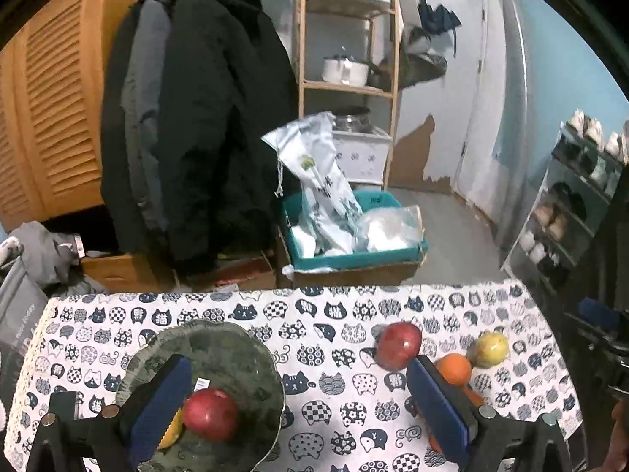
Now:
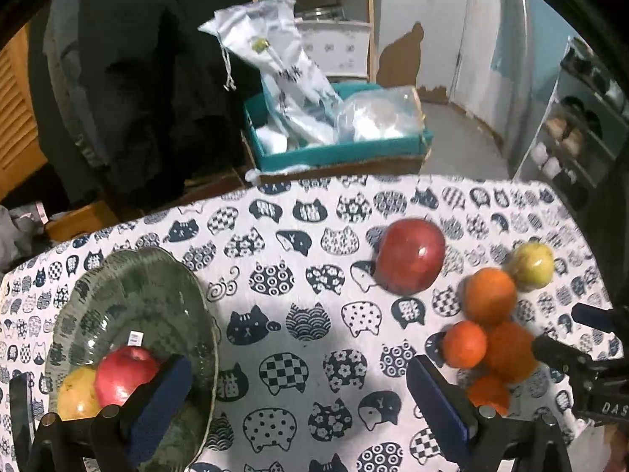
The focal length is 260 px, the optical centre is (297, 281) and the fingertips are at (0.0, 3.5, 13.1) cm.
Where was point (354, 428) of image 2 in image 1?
[357, 449]
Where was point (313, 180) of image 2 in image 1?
[338, 288]
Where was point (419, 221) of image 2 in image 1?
[407, 323]
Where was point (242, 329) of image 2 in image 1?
[291, 385]
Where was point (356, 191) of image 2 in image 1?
[367, 298]
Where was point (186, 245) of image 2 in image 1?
[248, 323]
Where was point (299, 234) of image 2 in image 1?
[327, 327]
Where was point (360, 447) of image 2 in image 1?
[361, 462]
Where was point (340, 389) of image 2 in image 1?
[349, 425]
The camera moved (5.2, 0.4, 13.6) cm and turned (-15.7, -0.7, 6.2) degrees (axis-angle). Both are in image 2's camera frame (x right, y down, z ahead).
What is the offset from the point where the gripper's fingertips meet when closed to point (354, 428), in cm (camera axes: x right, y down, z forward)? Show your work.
In image 1: (357, 449)
Lens distortion: too large to triangulate
Depth by eye ≈ 18.2 cm
Right of the camera ≈ 4.6 cm
Down from the camera ≈ 11.9 cm
Offset = (right, down, depth) − fingertips = (4.6, 11.9, 18.2) − (0.0, 3.5, 13.1) = (4.6, 8.4, 5.1) cm
Between the fingers? no
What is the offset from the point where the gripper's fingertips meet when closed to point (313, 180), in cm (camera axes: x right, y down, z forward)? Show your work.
In image 1: (338, 288)
Lens distortion: too large to triangulate
Depth by eye ≈ 29.6 cm
Right of the camera ≈ 1.8 cm
Down from the camera ≈ -12.1 cm
Offset = (right, down, depth) − fingertips = (1.8, -12.1, 29.6) − (0.0, 3.5, 13.1) = (1.8, -15.6, 16.5) cm
Between the fingers? no
